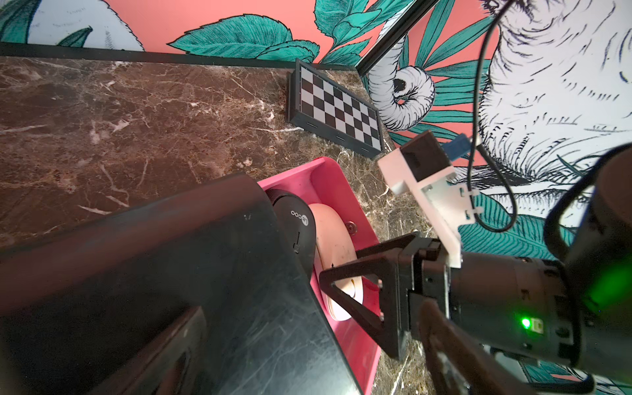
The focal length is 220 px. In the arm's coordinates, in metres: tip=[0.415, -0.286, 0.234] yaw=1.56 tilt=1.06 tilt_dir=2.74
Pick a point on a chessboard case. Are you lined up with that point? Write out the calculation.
Chessboard case: at (299, 117)
Where the gripper would land if lowered vertically: (277, 315)
Gap right in the picture ≈ 0.097 m
Gap up in the picture ≈ 0.306 m
Picture right, in the arm's axes = (cos(yaw), sin(yaw)) = (cos(1.56), sin(1.56)) = (0.011, 1.000)
Picture up, in the arm's axes = (-sin(yaw), cos(yaw)) = (-1.000, 0.011)
Move = gap right × picture right + gap up × picture up = 0.097 × (0.011, 1.000) + 0.306 × (-1.000, 0.011) = (-0.305, 0.100) m
New position = tip + move = (0.415, -0.286) + (-0.305, 0.100) = (0.110, -0.186) m
Distance to move = √((-0.305)² + 0.100²) = 0.321 m
Lined up (within 0.02 m)? 0.321 ≥ 0.02, so no
